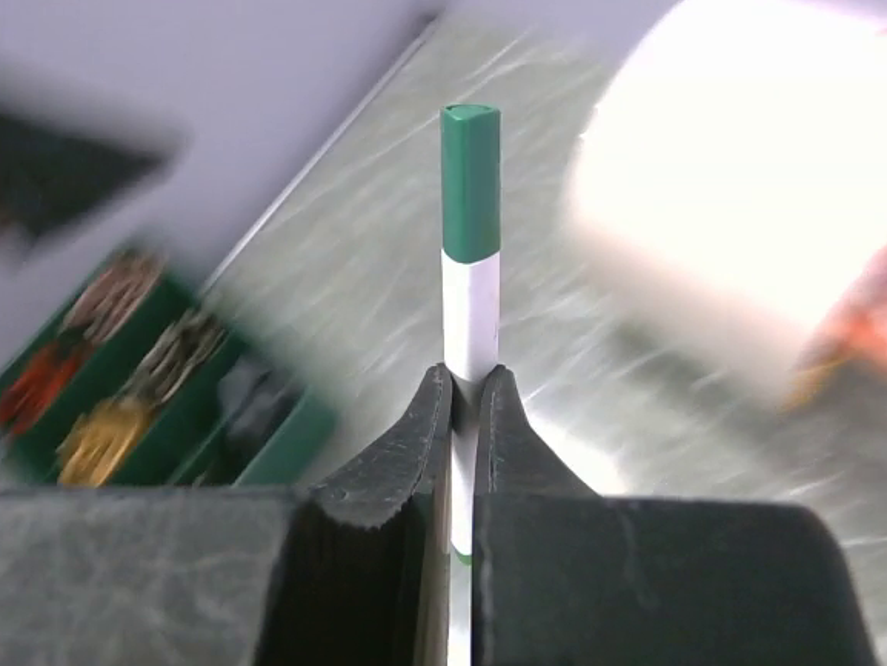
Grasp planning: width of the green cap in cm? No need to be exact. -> 1 centimeter
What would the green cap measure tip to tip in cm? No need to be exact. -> 3 centimeters
